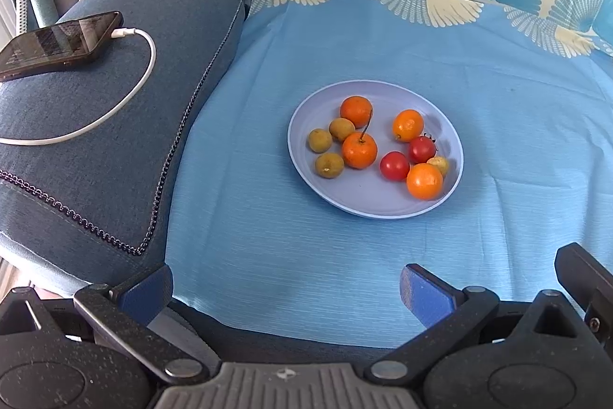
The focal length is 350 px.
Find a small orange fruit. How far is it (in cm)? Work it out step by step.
Location: (359, 146)
Opposite edges: (341, 147), (376, 154)
Size in pixels = √((376 − 341)² + (154 − 147)²) = 36 px
Actual size ≈ 3.7 cm
Distance = focal length × actual size ÷ size in pixels = 350 × 3.7 ÷ 36 = 36.0 cm
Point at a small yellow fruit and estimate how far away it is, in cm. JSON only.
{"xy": [341, 127], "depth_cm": 37.6}
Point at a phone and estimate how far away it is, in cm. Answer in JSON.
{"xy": [62, 46], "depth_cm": 25.6}
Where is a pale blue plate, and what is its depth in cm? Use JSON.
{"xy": [365, 193], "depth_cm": 34.9}
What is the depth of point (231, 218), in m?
0.331
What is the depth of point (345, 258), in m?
0.316
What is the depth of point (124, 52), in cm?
27.8
